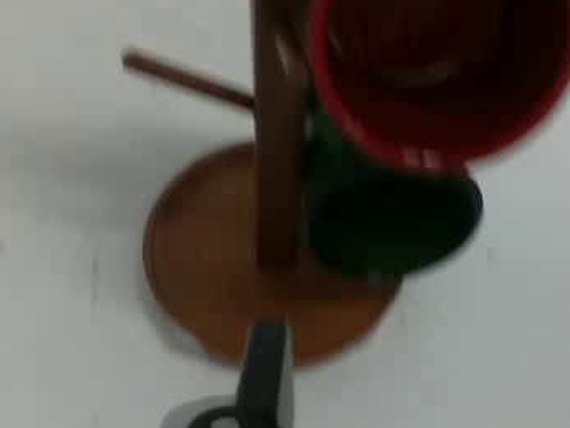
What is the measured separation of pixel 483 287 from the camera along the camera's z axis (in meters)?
0.563

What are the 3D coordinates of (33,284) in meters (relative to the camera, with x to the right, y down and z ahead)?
(-0.135, 0.038, 0.553)

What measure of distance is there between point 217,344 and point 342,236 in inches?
3.56

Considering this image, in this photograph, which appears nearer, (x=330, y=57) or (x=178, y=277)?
(x=330, y=57)

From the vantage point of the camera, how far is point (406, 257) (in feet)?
1.623

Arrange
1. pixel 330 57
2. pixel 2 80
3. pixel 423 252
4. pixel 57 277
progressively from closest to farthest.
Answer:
pixel 330 57 < pixel 423 252 < pixel 57 277 < pixel 2 80

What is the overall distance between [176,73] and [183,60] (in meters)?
0.234

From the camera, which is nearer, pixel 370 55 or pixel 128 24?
pixel 370 55

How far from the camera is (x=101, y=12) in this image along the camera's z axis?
2.195 ft

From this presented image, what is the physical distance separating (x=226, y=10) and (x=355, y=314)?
24.8 centimetres

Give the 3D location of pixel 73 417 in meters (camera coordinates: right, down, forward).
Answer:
(-0.106, 0.102, 0.511)

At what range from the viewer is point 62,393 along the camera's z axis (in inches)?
20.40

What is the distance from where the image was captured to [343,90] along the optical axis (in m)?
0.370

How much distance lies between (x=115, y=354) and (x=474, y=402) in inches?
7.50

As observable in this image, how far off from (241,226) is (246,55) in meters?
0.141

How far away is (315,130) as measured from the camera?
45.7 cm

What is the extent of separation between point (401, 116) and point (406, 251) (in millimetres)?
119

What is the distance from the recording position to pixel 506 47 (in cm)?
39.1

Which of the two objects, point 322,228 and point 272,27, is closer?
point 272,27

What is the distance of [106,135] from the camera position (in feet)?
2.006

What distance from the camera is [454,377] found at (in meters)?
0.530

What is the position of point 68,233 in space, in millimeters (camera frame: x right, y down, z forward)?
(-121, 11, 572)

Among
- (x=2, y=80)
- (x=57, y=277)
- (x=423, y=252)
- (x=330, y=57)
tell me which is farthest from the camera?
(x=2, y=80)
